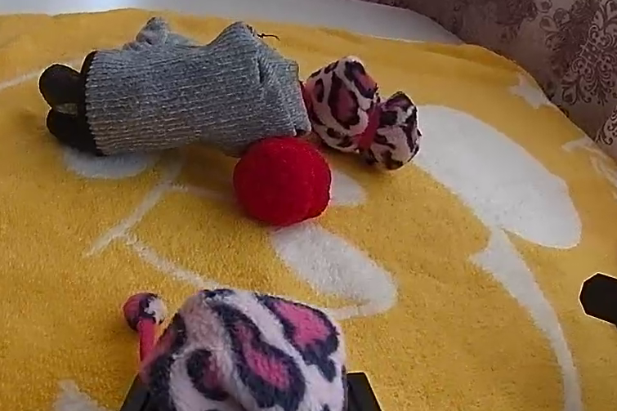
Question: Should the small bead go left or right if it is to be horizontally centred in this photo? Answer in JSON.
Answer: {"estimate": "right"}

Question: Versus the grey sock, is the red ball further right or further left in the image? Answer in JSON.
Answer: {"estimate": "right"}

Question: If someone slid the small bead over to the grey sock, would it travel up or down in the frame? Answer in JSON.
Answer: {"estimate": "up"}

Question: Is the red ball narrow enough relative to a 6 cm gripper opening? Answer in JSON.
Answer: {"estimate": true}

